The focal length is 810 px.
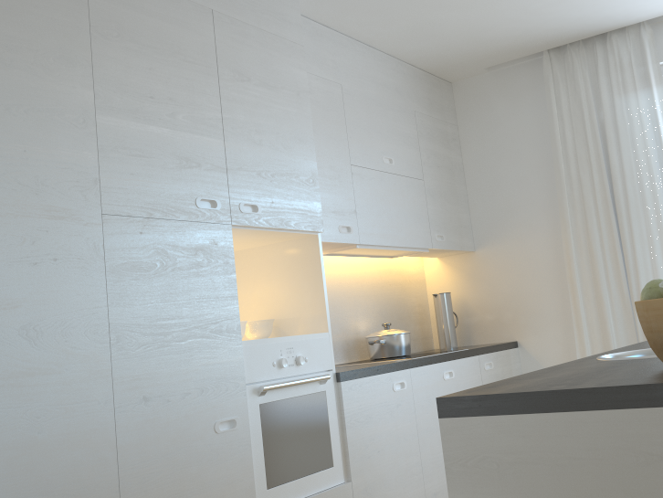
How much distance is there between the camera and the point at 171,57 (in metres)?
2.88

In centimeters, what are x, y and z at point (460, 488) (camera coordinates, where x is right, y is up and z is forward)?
(25, -46, 157)

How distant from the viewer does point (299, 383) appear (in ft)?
10.5

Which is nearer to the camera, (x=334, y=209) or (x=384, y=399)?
(x=384, y=399)

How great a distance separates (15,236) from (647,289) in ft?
5.41

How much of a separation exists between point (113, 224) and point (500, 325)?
3.19 m

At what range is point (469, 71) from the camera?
5.20 metres

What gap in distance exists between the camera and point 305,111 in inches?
139

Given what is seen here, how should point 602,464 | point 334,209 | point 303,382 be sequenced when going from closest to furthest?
1. point 602,464
2. point 303,382
3. point 334,209

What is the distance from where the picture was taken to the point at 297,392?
10.6 feet

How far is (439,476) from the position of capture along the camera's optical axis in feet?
13.2

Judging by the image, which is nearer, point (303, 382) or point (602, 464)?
point (602, 464)

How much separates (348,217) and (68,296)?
1911 mm

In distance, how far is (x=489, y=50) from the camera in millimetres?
4827

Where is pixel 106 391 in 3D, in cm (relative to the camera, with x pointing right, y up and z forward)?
(-67, -42, 244)

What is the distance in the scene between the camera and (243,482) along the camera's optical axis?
2868 millimetres

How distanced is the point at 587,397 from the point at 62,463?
150 centimetres

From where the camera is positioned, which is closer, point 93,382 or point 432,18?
point 93,382

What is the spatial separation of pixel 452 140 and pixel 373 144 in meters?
1.05

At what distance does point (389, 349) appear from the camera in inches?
178

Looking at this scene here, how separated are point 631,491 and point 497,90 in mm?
4125

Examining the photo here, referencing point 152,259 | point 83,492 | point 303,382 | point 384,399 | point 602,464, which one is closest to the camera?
point 602,464

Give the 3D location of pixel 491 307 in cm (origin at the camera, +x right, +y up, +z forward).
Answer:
(103, -37, 520)
